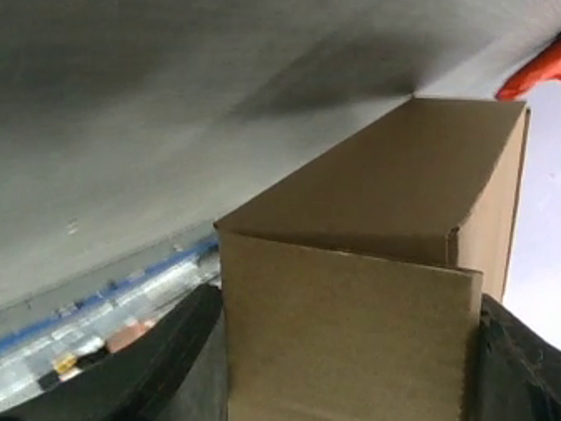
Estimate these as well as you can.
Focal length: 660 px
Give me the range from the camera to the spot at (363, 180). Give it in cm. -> ~15.3 centimeters.
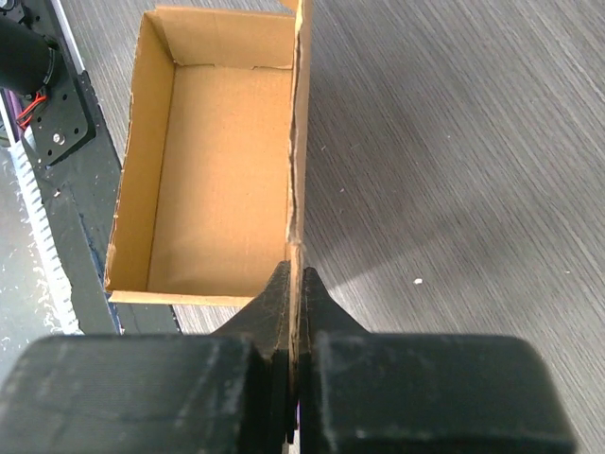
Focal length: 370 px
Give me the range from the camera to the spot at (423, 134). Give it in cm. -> ~24.4 centimeters.
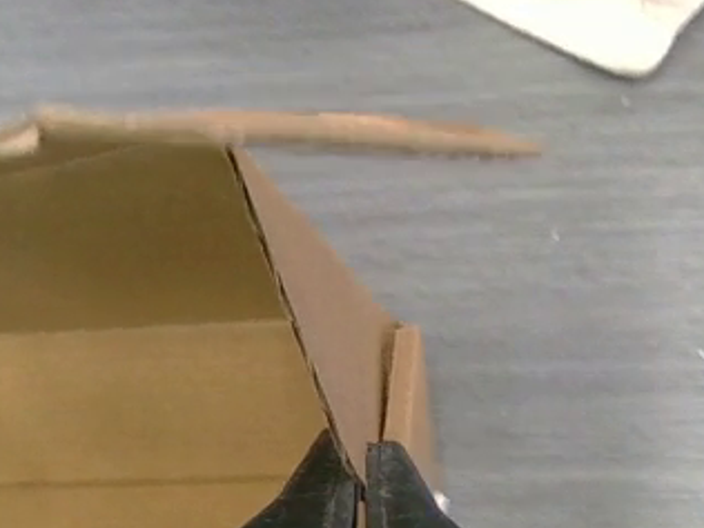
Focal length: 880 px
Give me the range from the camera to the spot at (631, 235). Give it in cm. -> ~24.8 centimeters.
